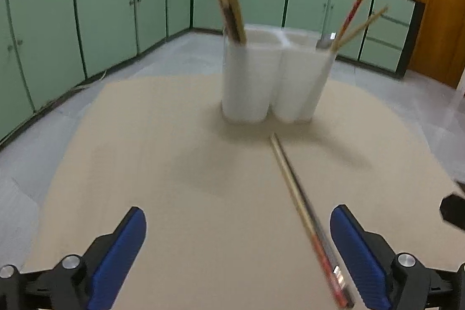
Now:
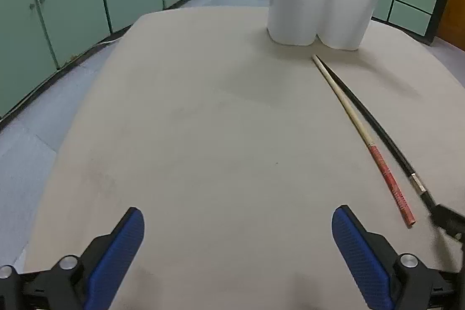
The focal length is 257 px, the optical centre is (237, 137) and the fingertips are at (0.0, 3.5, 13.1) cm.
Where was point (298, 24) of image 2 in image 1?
[249, 103]
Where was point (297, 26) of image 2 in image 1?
[248, 105]
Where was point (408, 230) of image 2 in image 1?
out of view
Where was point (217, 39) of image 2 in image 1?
[172, 119]
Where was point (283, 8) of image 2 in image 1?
[233, 90]
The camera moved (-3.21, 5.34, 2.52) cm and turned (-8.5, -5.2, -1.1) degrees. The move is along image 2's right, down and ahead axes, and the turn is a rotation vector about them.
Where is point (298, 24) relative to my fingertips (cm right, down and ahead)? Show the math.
Match in image 1: (249, 103)
Lens distortion: too large to triangulate
Depth ≈ 30.5 cm
Right of the camera ≈ 8.0 cm
Down from the camera ≈ -14.8 cm
Offset = (right, down, depth) - fingertips = (8.0, -14.8, 30.5) - (0.0, 3.5, 13.1) = (8.0, -18.3, 17.4) cm
Between the fingers? no
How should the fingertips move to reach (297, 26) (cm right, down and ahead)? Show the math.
Match in image 1: (248, 105)
Lens distortion: too large to triangulate
Depth ≈ 30.8 cm
Right of the camera ≈ 7.8 cm
Down from the camera ≈ -14.5 cm
Offset = (right, down, depth) - fingertips = (7.8, -14.5, 30.8) - (0.0, 3.5, 13.1) = (7.8, -18.0, 17.7) cm
Between the fingers? no
